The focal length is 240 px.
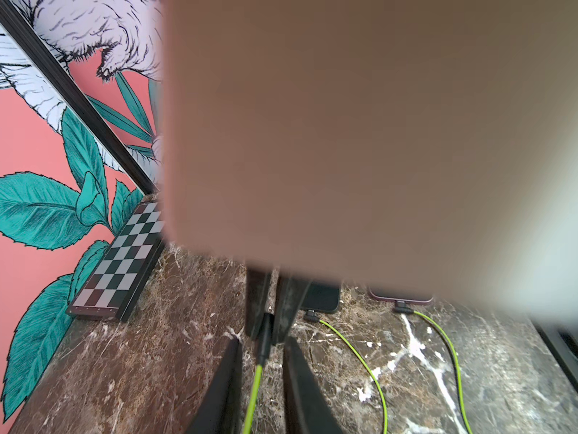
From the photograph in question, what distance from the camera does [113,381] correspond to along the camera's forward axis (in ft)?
1.147

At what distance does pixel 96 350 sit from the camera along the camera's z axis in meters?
0.392

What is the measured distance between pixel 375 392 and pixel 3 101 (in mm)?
781

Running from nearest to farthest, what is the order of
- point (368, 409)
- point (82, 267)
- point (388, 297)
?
point (368, 409) → point (388, 297) → point (82, 267)

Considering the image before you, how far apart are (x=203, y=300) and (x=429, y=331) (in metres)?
0.318

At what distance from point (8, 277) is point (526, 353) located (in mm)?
750

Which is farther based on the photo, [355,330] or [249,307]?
[355,330]

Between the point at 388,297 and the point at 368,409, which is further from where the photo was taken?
the point at 388,297

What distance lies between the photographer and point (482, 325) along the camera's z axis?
289 millimetres

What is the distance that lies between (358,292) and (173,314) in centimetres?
30.1

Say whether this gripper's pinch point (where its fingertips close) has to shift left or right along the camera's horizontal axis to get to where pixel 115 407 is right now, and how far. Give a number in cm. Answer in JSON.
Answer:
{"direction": "left", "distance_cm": 23.6}

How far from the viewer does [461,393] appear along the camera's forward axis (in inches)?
10.09

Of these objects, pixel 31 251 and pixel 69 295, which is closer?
pixel 31 251

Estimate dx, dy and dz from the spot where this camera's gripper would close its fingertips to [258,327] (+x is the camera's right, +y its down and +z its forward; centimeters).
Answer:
(-0.2, -0.4, 0.7)

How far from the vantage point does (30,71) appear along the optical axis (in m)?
0.467

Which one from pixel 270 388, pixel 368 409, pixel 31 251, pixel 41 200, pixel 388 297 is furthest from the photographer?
pixel 41 200

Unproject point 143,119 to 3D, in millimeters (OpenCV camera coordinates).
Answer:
(-394, -245, 607)

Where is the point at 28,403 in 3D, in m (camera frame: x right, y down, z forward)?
(-0.429, 0.287, 0.360)

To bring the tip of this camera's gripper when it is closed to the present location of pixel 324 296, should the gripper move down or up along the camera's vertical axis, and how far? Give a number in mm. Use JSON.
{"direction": "down", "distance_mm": 55}

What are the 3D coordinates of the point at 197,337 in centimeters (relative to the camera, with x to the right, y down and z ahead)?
(-14.2, 17.2, 36.1)

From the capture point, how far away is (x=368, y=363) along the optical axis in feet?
0.952

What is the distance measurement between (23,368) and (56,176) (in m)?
0.361

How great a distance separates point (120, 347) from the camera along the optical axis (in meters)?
0.385

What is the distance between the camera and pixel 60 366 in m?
0.390

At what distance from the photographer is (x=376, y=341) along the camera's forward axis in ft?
0.990

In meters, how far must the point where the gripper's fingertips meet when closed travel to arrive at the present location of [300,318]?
0.259

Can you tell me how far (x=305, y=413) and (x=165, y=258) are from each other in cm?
50.7
